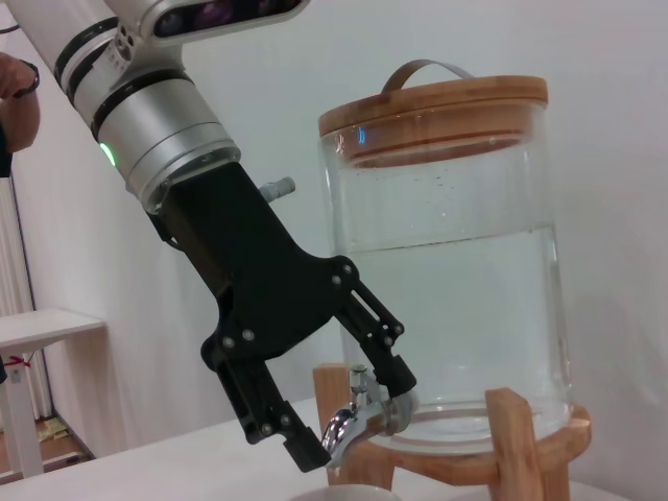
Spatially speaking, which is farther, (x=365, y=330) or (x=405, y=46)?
(x=405, y=46)

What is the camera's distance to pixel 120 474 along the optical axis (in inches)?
28.86

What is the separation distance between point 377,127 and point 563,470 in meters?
0.309

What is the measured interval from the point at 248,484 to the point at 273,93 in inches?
21.13

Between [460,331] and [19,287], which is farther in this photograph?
[19,287]

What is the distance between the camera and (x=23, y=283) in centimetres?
287.6

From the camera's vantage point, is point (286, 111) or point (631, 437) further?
point (286, 111)

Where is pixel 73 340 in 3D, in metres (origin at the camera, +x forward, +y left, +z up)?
(2.357, 0.989, -0.323)

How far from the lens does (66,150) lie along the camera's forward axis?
2043mm

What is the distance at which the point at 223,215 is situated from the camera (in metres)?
0.300

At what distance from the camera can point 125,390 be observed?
1.861 meters

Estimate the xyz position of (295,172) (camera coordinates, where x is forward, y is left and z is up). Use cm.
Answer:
(89.9, 6.4, 11.5)

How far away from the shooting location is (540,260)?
15.40 inches

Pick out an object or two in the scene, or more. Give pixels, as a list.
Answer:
- clear water jar (449, 261)

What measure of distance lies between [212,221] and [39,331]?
6.476 feet

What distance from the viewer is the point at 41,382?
2895mm

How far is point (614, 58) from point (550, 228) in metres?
0.169

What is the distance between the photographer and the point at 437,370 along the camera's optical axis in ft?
1.275
